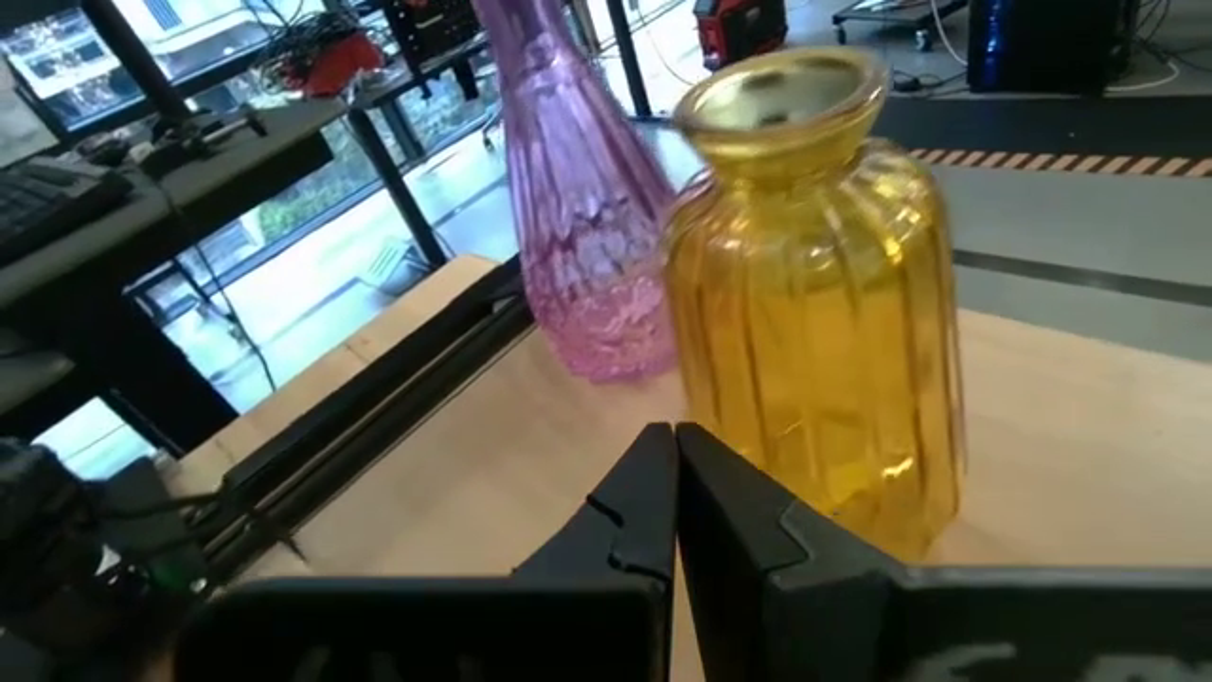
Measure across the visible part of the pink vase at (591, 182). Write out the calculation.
Actual span ≈ 4.9 cm
Edge pixels: (512, 197), (661, 170)
Span in pixels = √((661 − 512)² + (197 − 170)²) = 151 px
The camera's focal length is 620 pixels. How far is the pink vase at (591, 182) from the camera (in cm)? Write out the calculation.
Distance = focal length × actual span / span in pixels = 620 × 4.9 / 151 = 20.1 cm
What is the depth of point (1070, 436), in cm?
15.9
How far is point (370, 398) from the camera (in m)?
0.503
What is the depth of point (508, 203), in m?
2.849
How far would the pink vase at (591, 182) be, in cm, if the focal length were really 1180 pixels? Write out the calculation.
Distance = focal length × actual span / span in pixels = 1180 × 4.9 / 151 = 38.3 cm
